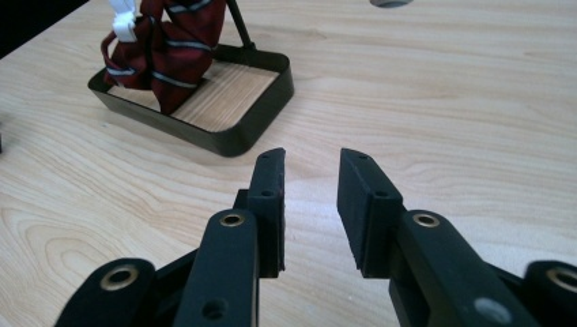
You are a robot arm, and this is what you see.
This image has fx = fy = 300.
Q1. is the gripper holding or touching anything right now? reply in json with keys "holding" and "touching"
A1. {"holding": null, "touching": null}

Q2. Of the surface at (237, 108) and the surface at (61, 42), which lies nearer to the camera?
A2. surface at (237, 108)

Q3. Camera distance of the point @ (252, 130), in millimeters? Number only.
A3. 226

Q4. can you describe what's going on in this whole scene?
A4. a black two-fingered gripper is open over a light wood-grain tabletop, with nothing between its fingers. toward the upper left there's a dark-rimmed tray with a wooden base, and a bunched-up dark red striped cloth with a white piece attached sits on it. a small part of a greyish round thing also shows at the top edge.

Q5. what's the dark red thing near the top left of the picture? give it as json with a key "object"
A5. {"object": "dark red striped cloth, bunched up"}

